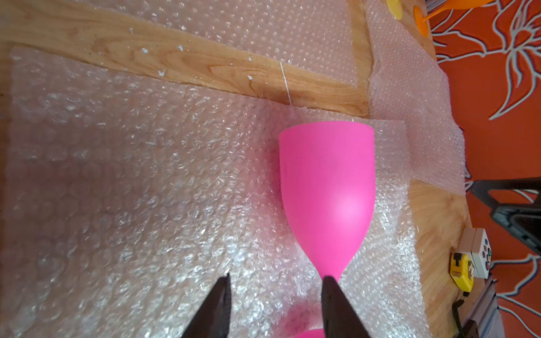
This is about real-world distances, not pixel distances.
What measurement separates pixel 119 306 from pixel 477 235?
626 mm

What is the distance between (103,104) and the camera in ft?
0.478

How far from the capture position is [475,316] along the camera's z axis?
465mm

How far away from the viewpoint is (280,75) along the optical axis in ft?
0.780

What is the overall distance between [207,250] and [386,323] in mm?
250

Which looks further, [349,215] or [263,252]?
[263,252]

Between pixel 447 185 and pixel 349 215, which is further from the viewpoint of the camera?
pixel 447 185

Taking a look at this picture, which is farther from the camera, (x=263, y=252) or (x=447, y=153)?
(x=447, y=153)

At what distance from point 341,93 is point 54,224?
0.978ft

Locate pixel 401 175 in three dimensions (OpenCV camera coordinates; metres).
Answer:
(0.212, 0.009, 0.364)

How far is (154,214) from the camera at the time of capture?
0.155 meters

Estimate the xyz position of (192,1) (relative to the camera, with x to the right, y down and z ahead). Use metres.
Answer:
(-0.066, -0.134, 0.190)

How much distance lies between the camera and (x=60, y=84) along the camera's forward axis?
135mm

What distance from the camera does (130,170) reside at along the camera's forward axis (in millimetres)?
150

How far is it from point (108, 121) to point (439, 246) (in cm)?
52.0

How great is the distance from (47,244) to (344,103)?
0.993 feet

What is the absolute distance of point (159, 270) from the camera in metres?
0.154

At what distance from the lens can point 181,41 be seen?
181mm

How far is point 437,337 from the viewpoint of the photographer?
0.362 m

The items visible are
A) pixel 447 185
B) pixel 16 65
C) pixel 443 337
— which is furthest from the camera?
pixel 447 185

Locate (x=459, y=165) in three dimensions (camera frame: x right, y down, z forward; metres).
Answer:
(0.462, -0.009, 0.546)

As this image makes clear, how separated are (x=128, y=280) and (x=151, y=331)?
33mm

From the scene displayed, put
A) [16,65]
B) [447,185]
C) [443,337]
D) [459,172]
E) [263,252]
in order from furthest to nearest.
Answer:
[459,172] > [447,185] > [443,337] > [263,252] > [16,65]
